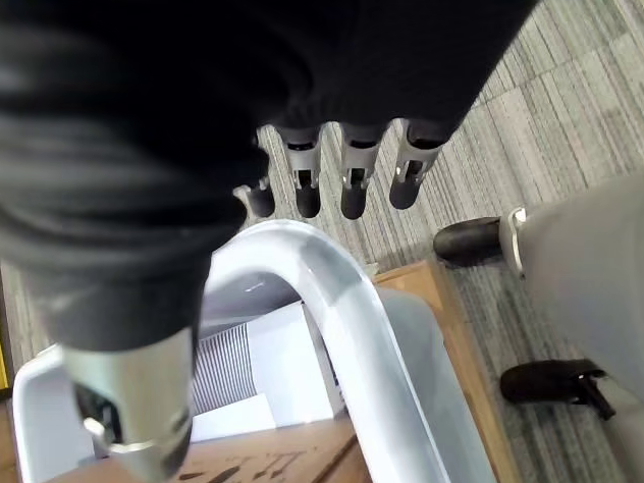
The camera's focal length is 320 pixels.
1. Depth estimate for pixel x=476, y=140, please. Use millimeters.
644
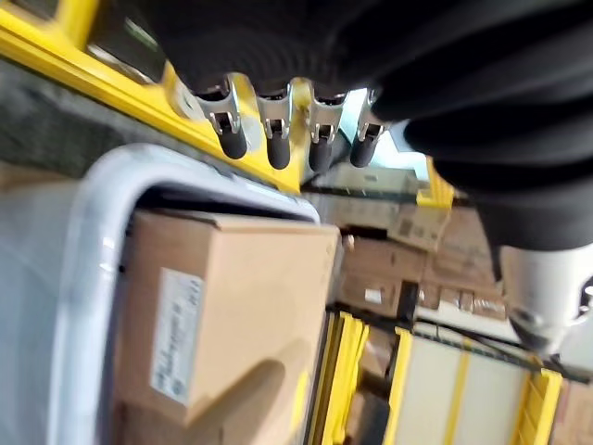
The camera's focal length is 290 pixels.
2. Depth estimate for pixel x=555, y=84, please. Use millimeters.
57
